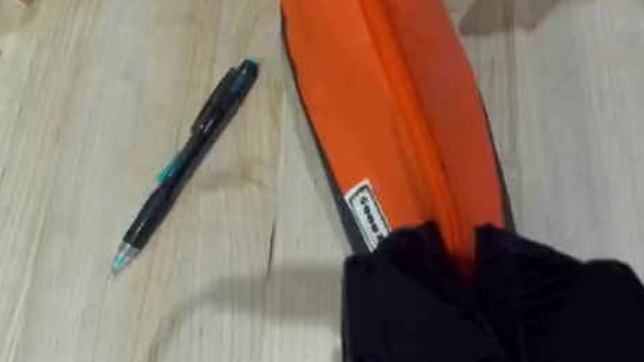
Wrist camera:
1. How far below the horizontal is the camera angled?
~71°.
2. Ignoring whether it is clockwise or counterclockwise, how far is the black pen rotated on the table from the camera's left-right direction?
~59°.
